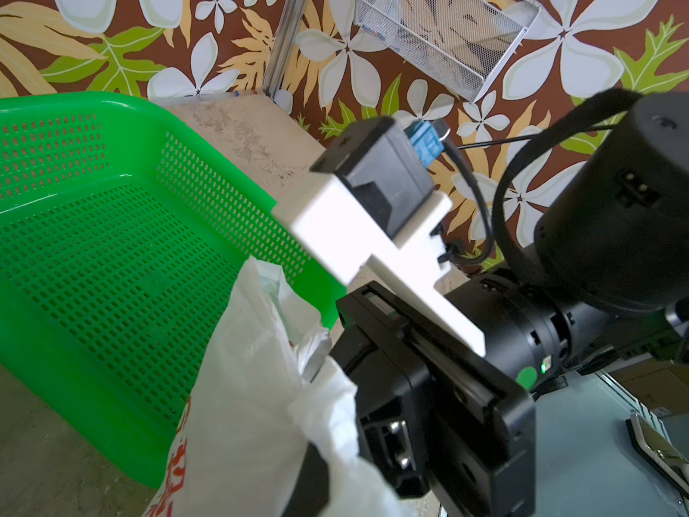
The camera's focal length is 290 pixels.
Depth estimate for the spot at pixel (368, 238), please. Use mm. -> 90
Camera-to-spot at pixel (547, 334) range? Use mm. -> 133
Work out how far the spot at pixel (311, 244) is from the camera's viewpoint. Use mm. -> 85
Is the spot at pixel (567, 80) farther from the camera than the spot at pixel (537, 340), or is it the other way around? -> spot at pixel (567, 80)
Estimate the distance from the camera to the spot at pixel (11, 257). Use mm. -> 279
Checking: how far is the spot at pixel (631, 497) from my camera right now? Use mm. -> 542
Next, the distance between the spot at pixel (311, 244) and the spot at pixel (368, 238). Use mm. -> 18
